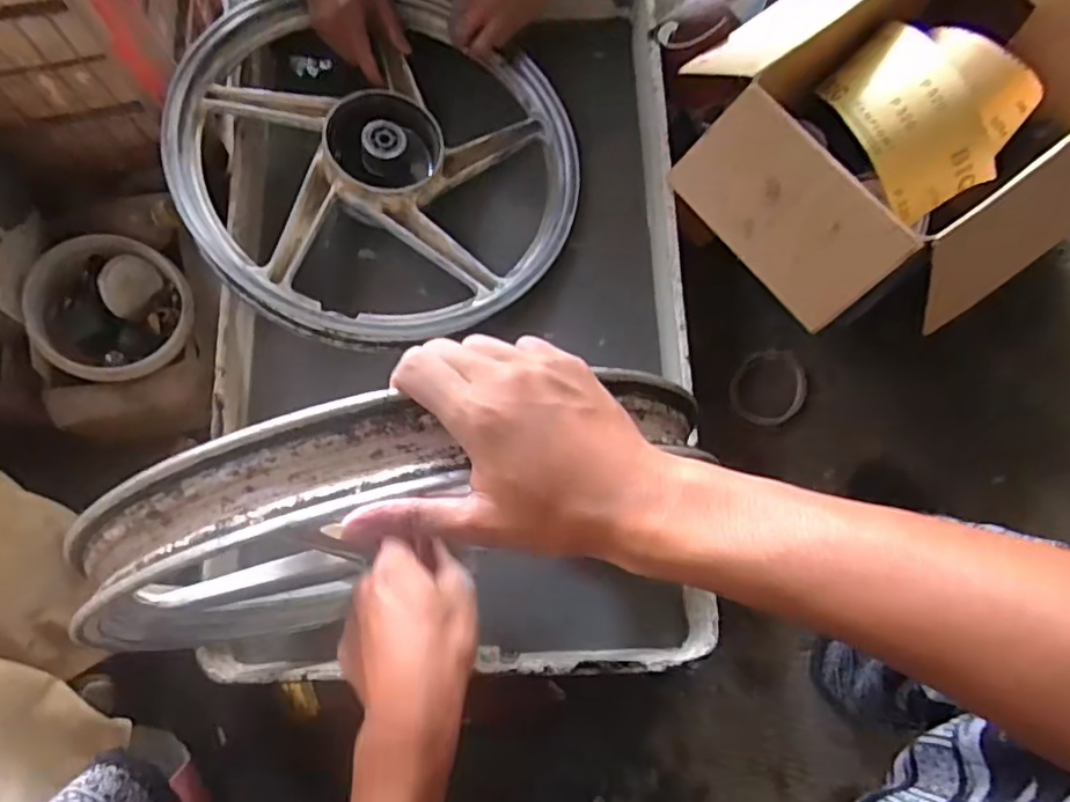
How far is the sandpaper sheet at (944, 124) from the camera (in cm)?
63.5
